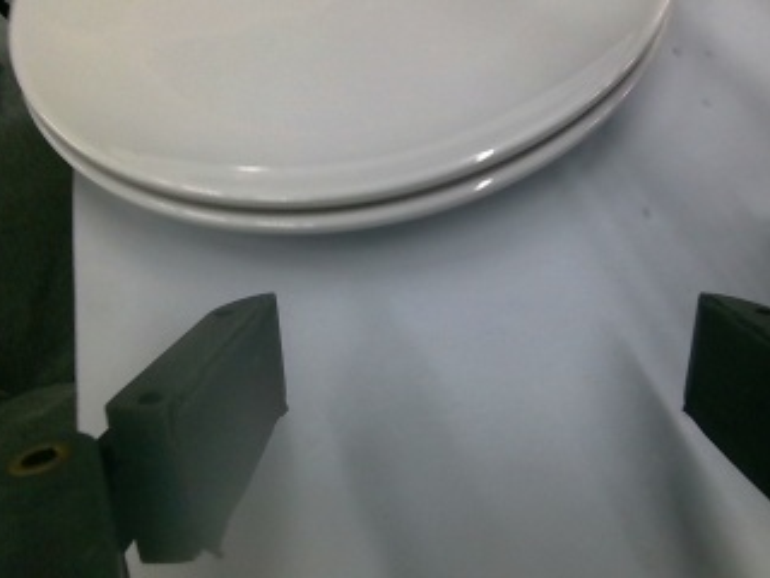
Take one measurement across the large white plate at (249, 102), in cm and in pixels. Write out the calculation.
Physical span: about 14.4 cm
Opposite edges: (32, 104), (588, 104)
Span in the image = 588 - 32 = 556 px
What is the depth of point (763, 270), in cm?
12.7
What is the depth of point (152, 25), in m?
0.17
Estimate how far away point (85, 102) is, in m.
0.14
